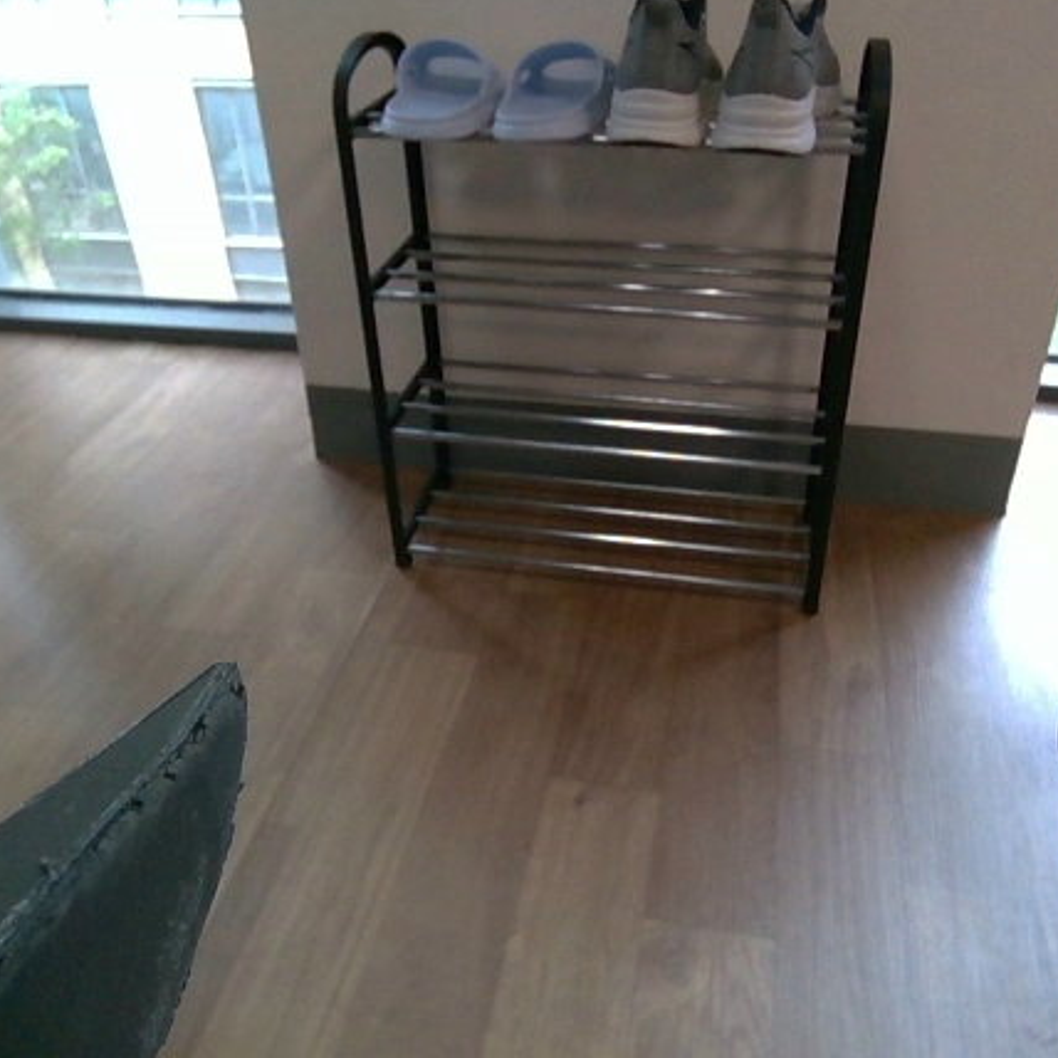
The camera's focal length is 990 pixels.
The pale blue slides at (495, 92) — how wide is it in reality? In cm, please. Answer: I'd estimate 10.0 cm.
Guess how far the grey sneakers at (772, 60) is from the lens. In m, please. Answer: Maybe 0.841 m.
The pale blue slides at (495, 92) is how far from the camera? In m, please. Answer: I'd say 0.938 m.
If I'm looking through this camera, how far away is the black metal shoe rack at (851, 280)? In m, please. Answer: That's 0.956 m.
